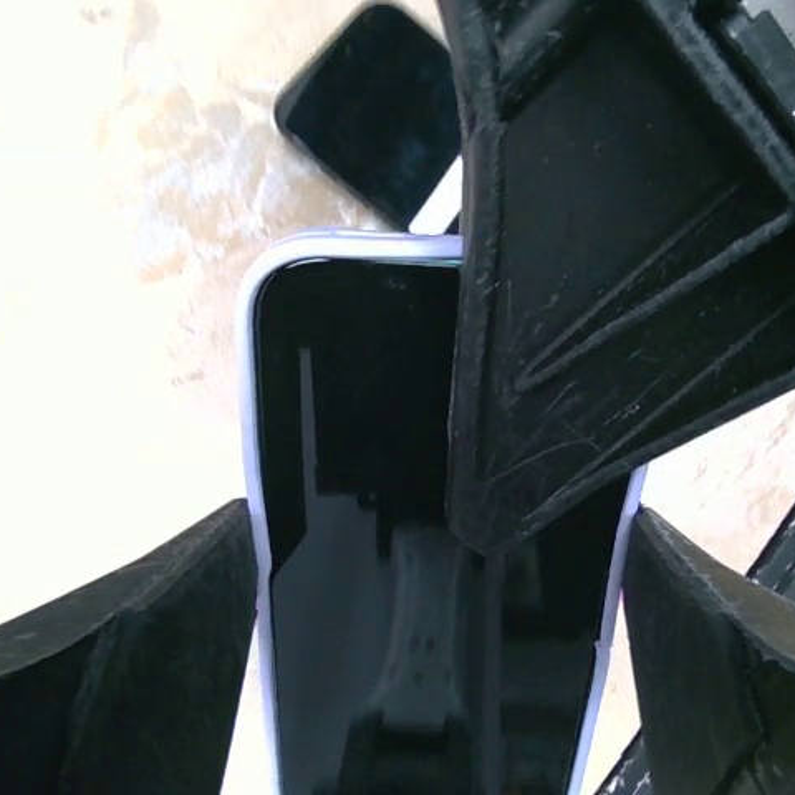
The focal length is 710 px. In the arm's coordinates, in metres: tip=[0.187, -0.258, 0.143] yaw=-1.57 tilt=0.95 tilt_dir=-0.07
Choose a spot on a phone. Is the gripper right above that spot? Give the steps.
Phone: pixel (340, 431)
Going straight down, the gripper lands at: (441, 520)
Error right in the picture ≈ -0.019 m
Error up in the picture ≈ 0.017 m
Picture right, in the arm's axes = (cos(yaw), sin(yaw)) = (cos(-1.57), sin(-1.57)) = (0.001, -1.000)
Picture up, in the arm's axes = (-sin(yaw), cos(yaw)) = (1.000, 0.001)
Move = error right × picture right + error up × picture up = -0.019 × (0.001, -1.000) + 0.017 × (1.000, 0.001) = (0.017, 0.019) m
Goal = tip + move = (0.187, -0.258) + (0.017, 0.019) = (0.204, -0.239) m
Distance to move = √(0.017² + 0.019²) = 0.025 m
Lined up (within 0.02 m)? 0.025 ≥ 0.02, so no
